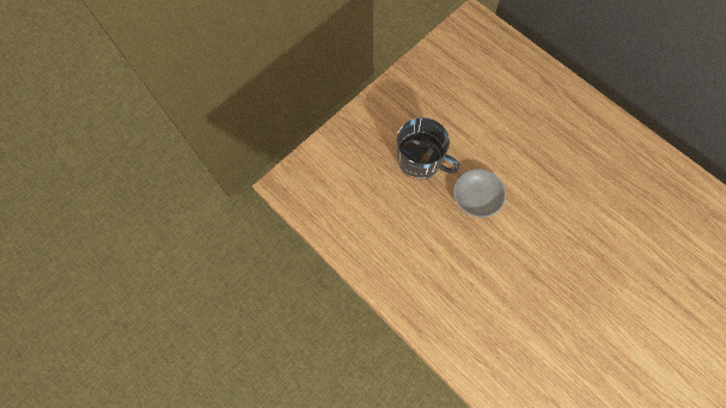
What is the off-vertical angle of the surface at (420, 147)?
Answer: roughly 89 degrees
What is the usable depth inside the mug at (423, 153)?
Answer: roughly 72 millimetres
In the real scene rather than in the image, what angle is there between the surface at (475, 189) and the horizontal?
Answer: roughly 2 degrees
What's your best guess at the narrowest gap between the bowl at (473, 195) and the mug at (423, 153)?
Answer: roughly 12 millimetres
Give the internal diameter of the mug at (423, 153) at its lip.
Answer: roughly 89 millimetres
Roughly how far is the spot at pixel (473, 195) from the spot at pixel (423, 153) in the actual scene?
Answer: roughly 120 millimetres
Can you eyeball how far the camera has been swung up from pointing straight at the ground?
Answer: roughly 21 degrees
